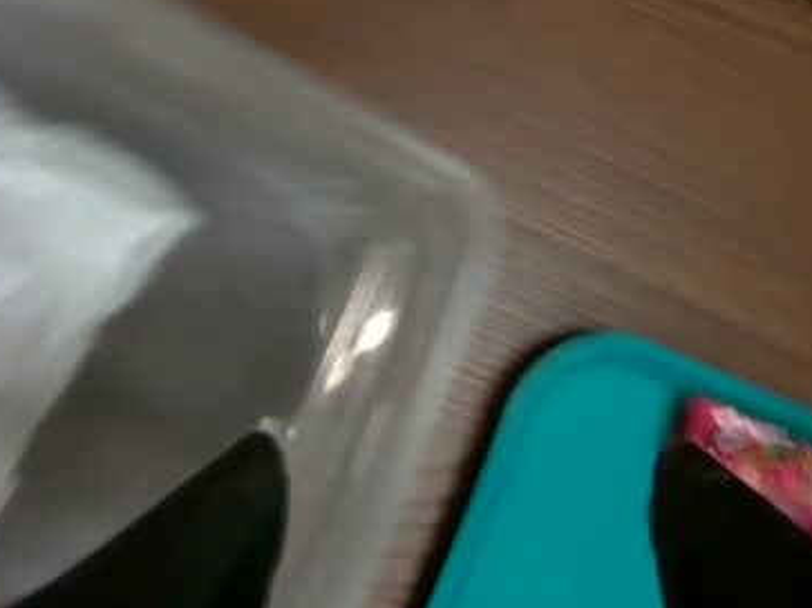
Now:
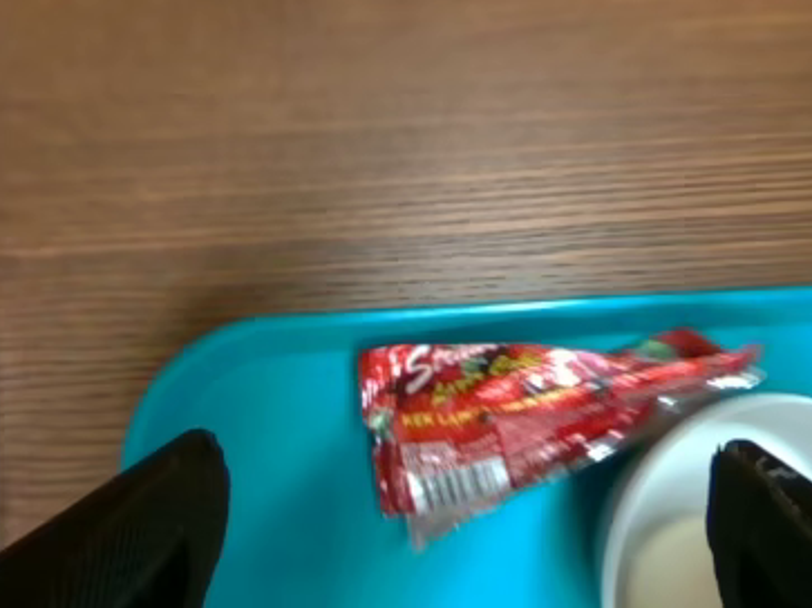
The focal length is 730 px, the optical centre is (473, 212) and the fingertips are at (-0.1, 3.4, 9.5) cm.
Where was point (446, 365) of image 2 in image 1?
[755, 442]
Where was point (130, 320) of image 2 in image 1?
[528, 290]
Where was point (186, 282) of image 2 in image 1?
[578, 280]
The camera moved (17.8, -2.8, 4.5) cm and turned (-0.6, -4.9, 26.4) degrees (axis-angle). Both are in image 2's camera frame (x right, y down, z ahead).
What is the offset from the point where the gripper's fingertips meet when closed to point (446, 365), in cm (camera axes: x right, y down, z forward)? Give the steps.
Same point in image 1: (755, 442)
Lens distortion: small
Without the rotation = (755, 442) rotated by (0.6, 4.9, -26.4) degrees = (902, 274)
Parallax in x = 902 - 446 = 456 px
Pixels from centre = 902 - 473 = 429 px
Depth = (focal length * move right - pixels from centre * move ahead) / parallax = (730 * 17.8 - 429 * 4.5) / 456 = (12994 - 1930.5) / 456 = 11063.5 / 456 = 24.3 cm
Right of the camera = (x - centre x) * depth / focal length = (446 - 473) * 24.3 / 730 = -0.9 cm
Down from the camera = (y - centre y) * depth / focal length = (365 - 212) * 24.3 / 730 = 5.1 cm
Offset = (right, down, depth) - fingertips = (-0.9, 5.1, 24.3) - (-0.1, 3.4, 9.5) = (-0.8, 1.7, 14.8) cm
If I closed now, would that point be between the fingertips? no
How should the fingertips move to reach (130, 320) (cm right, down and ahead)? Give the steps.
Same point in image 1: (528, 290)
Lens distortion: small
Without the rotation = (528, 290) rotated by (0.6, 4.9, -26.4) degrees = (617, 236)
Parallax in x = 617 - 130 = 487 px
Pixels from centre = 617 - 473 = 144 px
Depth = (focal length * move right - pixels from centre * move ahead) / parallax = (730 * 17.8 - 144 * 4.5) / 487 = (12994 - 648) / 487 = 12346 / 487 = 25.4 cm
Right of the camera = (x - centre x) * depth / focal length = (130 - 473) * 25.4 / 730 = -11.9 cm
Down from the camera = (y - centre y) * depth / focal length = (320 - 212) * 25.4 / 730 = 3.8 cm
Offset = (right, down, depth) - fingertips = (-11.9, 3.8, 25.4) - (-0.1, 3.4, 9.5) = (-11.8, 0.4, 15.9) cm
If I closed now, would that point be between the fingertips? no
